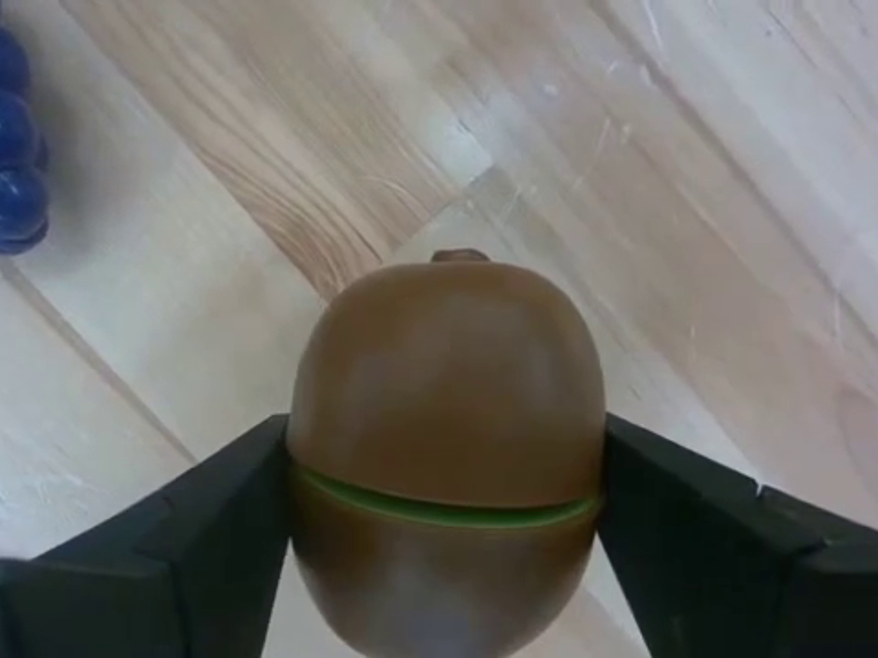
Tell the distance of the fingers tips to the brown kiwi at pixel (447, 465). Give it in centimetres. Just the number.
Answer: 3.0
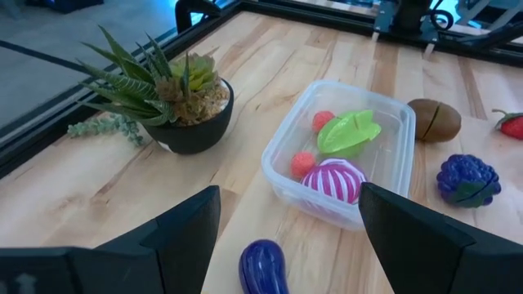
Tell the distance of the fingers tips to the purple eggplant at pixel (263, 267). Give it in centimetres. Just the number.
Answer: 10.3
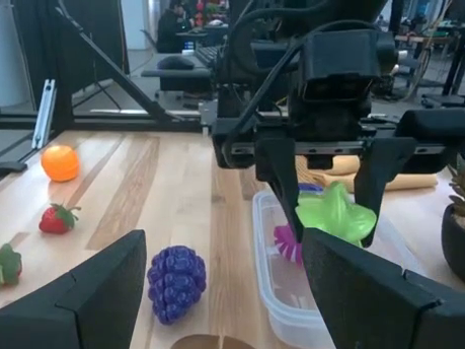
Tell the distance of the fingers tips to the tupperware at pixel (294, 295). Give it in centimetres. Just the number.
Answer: 21.5
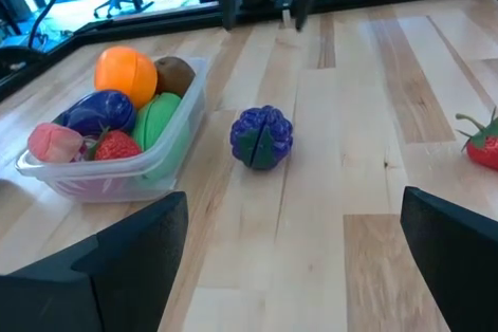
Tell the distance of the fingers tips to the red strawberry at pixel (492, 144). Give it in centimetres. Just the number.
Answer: 18.4
